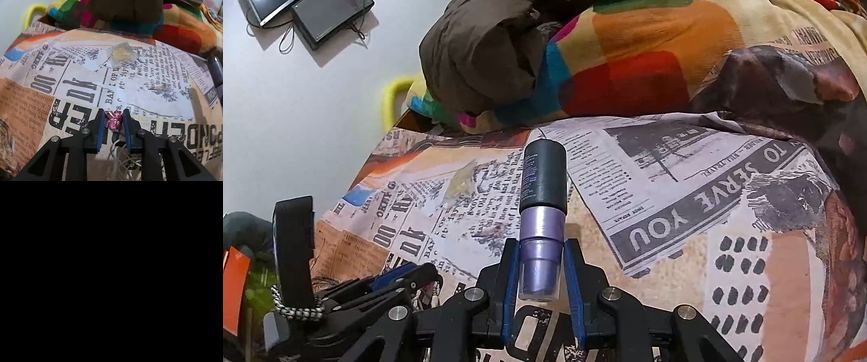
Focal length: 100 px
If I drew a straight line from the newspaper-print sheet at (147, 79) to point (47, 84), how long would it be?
They're about 16.7 cm apart.

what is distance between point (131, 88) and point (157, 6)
They're about 19.2 cm apart.

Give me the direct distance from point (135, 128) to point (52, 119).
Somewhere around 11.3 cm.

